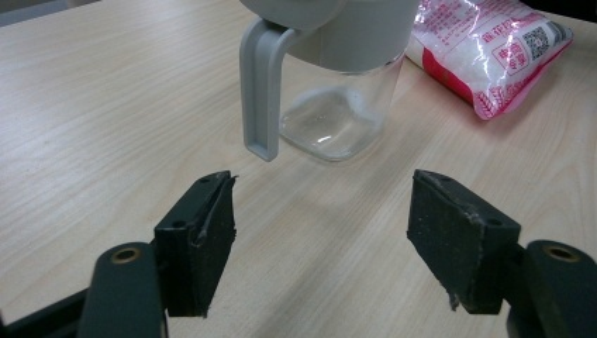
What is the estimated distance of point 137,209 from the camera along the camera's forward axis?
0.173 m

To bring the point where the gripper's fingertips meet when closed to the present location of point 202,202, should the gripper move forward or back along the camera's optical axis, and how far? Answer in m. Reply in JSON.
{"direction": "back", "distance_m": 0.036}

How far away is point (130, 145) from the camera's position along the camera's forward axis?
208mm

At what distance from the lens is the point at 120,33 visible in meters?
0.333

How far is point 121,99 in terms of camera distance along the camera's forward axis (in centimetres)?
24.6

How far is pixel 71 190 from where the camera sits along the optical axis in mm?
180

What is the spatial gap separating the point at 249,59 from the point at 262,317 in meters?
0.118

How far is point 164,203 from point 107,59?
0.200 m

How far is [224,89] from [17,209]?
0.160 m

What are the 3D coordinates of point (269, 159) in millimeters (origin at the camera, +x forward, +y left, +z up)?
(171, 15, 5)

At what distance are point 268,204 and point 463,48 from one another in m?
0.202

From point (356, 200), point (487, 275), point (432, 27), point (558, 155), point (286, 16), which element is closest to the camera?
point (487, 275)

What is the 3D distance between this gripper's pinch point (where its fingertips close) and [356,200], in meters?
0.075

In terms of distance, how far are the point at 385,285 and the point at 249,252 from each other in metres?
0.069

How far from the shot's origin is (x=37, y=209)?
6.70 inches

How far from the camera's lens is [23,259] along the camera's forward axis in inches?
5.88

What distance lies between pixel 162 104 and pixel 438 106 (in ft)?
0.742

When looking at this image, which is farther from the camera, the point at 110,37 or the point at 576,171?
the point at 110,37

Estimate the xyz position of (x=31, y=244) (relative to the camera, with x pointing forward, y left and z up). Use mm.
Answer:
(155, 136, -39)

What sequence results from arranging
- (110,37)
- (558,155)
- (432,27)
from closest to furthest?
(558,155), (432,27), (110,37)

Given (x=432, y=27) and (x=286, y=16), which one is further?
(x=432, y=27)

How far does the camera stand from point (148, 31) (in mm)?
337

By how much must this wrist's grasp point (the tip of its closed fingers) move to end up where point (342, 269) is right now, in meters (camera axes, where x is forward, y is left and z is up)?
(0.039, -0.012, -0.044)

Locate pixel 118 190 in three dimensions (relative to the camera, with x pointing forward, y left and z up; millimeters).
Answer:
(181, 106, -14)

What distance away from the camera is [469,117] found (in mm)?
245

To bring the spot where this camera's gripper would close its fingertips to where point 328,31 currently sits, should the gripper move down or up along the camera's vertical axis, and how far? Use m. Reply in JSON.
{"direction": "up", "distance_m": 0.070}

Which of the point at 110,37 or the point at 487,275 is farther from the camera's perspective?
the point at 110,37
